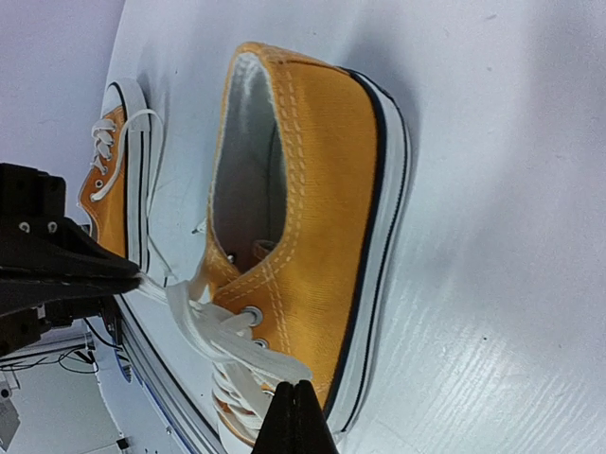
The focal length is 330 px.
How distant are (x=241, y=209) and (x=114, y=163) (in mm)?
257

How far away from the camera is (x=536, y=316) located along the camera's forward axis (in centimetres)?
10.0

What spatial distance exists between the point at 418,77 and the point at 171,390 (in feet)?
1.269

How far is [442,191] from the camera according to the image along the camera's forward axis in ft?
0.415

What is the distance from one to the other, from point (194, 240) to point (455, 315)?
0.214 meters

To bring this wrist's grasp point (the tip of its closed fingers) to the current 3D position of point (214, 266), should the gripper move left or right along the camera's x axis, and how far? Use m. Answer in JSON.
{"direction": "left", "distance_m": 0.036}

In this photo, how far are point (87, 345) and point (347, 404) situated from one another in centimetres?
79.3

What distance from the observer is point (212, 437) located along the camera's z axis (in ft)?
0.928

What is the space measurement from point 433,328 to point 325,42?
0.158 meters

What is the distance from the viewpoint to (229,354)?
109mm

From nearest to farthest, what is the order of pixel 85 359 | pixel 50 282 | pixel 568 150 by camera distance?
pixel 568 150 < pixel 50 282 < pixel 85 359

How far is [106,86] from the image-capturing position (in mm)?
497

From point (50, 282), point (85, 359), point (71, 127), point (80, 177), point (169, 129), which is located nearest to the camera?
point (50, 282)

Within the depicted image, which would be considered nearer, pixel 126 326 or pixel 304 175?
pixel 304 175

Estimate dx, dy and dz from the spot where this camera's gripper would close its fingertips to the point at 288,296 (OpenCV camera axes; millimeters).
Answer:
(-5, -24, 33)

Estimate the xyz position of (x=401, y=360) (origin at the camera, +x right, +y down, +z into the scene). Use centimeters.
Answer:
(5.1, 6.5, 14.4)

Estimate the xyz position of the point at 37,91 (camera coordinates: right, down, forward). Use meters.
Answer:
(-0.471, -0.249, 0.429)

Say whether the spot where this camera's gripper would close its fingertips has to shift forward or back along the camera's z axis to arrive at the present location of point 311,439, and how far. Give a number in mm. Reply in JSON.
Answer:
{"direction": "back", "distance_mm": 31}

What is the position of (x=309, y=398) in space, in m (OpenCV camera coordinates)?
(0.004, 0.046, 0.080)

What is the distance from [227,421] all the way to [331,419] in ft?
0.204

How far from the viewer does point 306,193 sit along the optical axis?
0.354 feet

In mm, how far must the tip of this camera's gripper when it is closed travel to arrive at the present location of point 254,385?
52

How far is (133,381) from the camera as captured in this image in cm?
44.7

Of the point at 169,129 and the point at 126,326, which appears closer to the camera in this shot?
the point at 169,129

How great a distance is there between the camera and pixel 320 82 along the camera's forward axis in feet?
0.329

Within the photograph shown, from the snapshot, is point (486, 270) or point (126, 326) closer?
point (486, 270)

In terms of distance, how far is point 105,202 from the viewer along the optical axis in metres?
0.318
